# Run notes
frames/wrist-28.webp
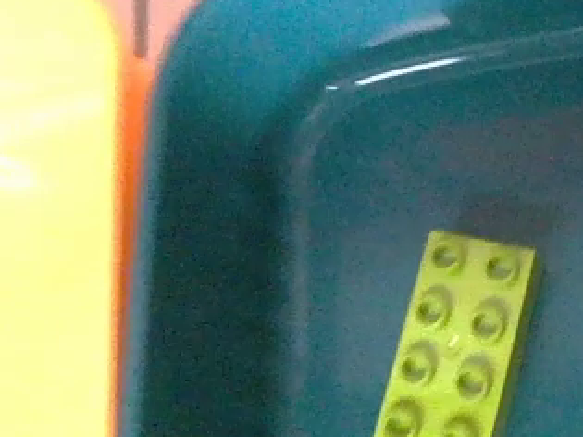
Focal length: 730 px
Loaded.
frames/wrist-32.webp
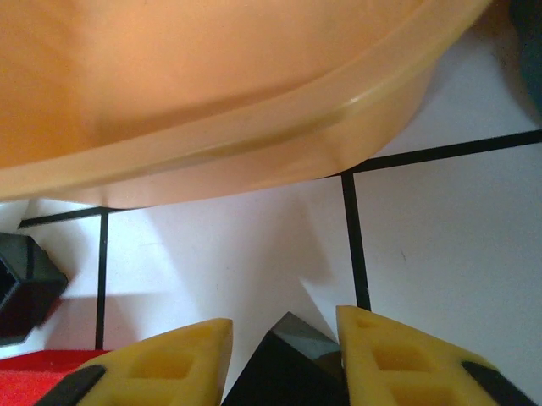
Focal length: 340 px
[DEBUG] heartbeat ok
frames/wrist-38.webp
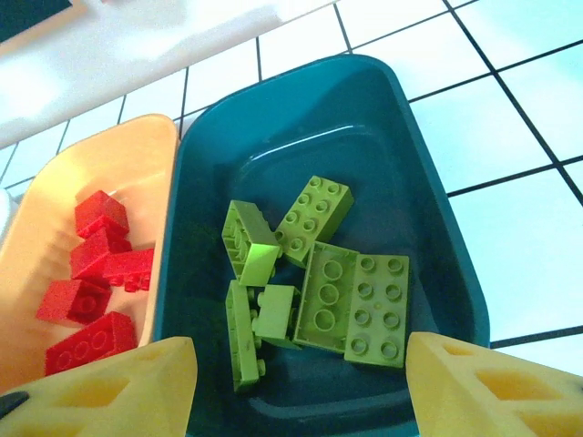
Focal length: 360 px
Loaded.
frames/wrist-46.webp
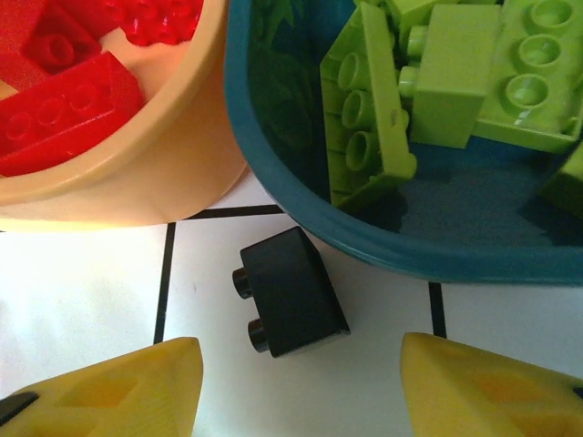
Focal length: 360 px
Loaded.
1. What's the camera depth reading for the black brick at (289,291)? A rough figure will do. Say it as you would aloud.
one hundred seven millimetres
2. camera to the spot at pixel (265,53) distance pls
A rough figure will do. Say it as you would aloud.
ninety-three millimetres
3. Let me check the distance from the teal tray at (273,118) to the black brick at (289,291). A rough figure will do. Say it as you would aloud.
forty-nine millimetres
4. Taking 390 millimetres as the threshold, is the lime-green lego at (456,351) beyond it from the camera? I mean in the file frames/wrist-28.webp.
no
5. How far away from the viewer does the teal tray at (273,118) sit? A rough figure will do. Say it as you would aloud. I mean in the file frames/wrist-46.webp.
ninety-two millimetres
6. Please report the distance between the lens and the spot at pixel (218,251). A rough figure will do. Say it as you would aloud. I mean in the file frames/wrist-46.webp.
one hundred forty millimetres
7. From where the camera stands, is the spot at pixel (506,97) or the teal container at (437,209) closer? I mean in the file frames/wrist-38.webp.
the teal container at (437,209)
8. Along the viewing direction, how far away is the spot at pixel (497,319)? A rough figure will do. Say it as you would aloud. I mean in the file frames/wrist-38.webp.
one hundred ninety-nine millimetres
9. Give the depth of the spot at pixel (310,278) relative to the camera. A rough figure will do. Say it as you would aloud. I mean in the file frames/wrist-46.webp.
one hundred seven millimetres
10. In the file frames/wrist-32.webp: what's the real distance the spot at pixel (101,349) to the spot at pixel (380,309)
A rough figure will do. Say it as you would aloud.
one hundred three millimetres
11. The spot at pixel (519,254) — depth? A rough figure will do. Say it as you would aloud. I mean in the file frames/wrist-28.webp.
one hundred ninety-five millimetres
